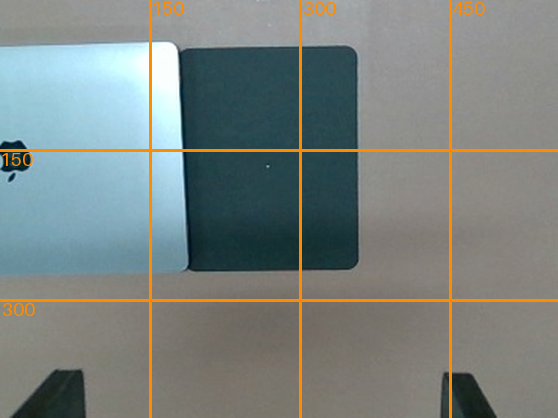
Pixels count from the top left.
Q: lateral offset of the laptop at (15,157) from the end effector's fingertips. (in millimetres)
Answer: Left by 244 millimeters
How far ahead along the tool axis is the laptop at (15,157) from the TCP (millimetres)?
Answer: 369 millimeters
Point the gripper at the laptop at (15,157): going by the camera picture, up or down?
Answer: Up
